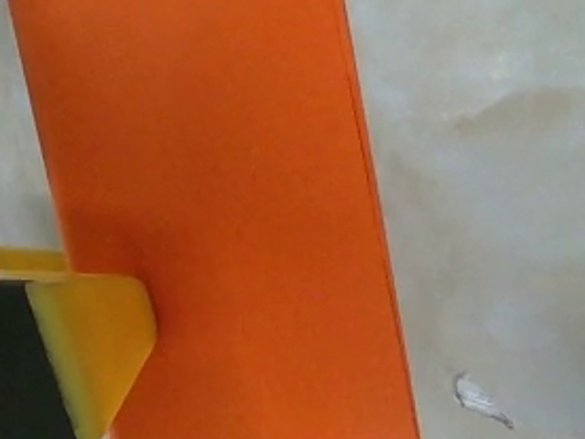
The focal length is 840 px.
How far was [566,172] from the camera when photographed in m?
0.119

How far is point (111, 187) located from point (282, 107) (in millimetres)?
59

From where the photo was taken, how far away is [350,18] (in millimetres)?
145

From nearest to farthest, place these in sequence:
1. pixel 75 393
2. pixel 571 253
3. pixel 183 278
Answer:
pixel 571 253 < pixel 75 393 < pixel 183 278

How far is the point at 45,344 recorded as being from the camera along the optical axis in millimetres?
152

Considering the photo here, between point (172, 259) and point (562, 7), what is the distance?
103 mm

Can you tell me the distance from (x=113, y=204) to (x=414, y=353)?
0.087 m

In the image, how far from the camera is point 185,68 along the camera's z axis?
0.571 feet

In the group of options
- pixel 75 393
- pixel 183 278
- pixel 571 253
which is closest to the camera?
pixel 571 253

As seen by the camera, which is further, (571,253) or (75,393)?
(75,393)

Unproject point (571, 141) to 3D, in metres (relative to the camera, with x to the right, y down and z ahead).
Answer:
(0.039, -0.011, 0.118)

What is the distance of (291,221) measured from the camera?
0.161 meters

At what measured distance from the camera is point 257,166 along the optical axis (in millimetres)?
165

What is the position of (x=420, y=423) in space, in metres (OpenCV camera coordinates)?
(0.023, 0.036, 0.148)

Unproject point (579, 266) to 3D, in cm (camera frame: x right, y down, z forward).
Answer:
(4.1, 0.7, 12.0)

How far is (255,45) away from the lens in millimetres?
160

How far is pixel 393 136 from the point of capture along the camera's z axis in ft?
0.466

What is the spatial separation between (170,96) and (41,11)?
53mm

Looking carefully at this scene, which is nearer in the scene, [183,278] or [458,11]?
[458,11]

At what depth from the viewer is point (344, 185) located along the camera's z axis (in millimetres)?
152

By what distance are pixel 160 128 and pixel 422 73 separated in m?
0.069

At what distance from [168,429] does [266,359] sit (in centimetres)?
4.0
